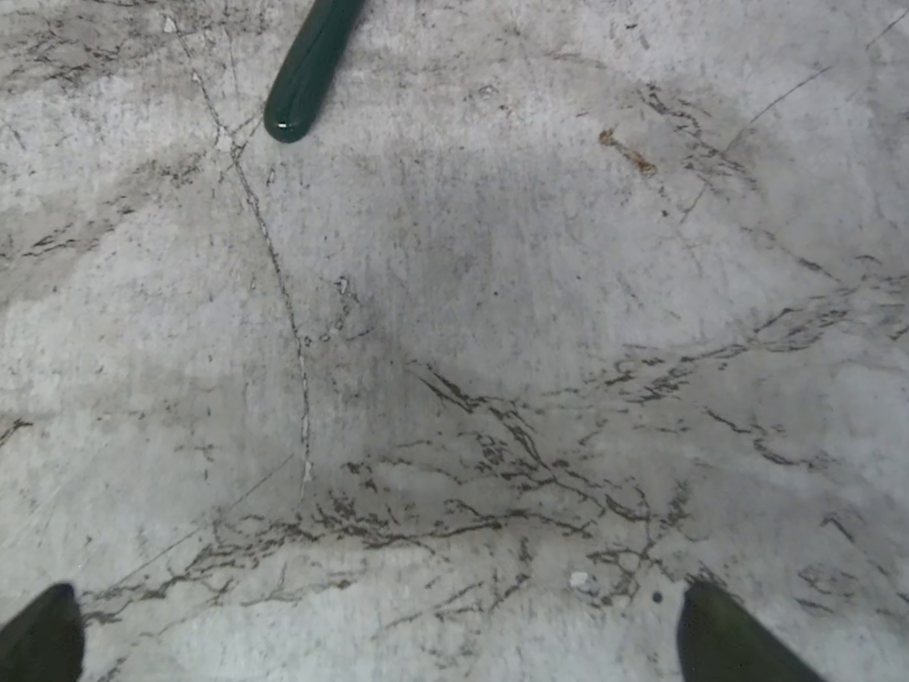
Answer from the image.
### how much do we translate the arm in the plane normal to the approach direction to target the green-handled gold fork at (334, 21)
left by 1.6 centimetres, then up by 6.9 centimetres

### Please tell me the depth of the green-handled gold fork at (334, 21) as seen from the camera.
18.5 centimetres

